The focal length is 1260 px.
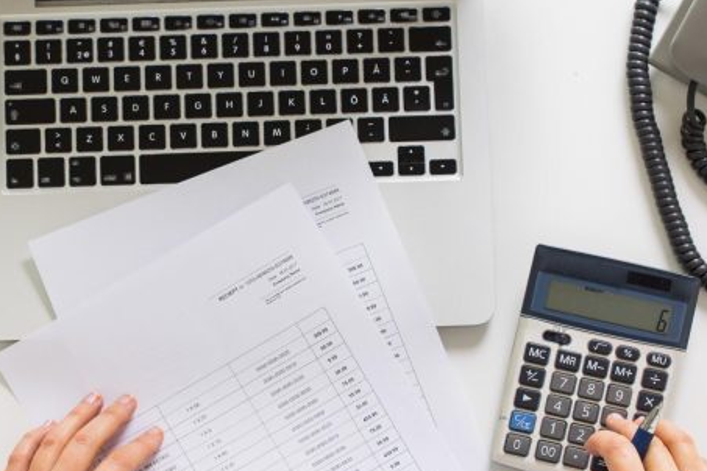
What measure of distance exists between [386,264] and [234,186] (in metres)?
0.12

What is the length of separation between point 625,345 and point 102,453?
379 mm

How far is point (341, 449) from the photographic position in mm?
893

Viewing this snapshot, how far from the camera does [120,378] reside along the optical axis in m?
0.89

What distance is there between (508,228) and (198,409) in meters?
0.26

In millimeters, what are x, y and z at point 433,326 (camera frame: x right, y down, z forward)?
(56, 65, 903)

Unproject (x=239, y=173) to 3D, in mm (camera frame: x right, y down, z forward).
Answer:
(-82, -44, 901)

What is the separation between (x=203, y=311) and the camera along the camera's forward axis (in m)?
0.89

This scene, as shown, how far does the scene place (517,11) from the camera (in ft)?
3.14

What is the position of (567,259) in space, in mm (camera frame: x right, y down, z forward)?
(151, 18, 914)

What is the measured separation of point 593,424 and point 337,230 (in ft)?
0.75

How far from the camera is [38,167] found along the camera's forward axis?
35.0 inches

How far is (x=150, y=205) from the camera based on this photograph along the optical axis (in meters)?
0.89

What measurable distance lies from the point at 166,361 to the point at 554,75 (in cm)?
35

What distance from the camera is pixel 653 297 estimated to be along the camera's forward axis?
0.91 meters

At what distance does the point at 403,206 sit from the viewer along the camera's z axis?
91 centimetres

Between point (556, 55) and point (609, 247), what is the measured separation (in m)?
0.15

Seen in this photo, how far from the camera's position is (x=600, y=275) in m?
0.91
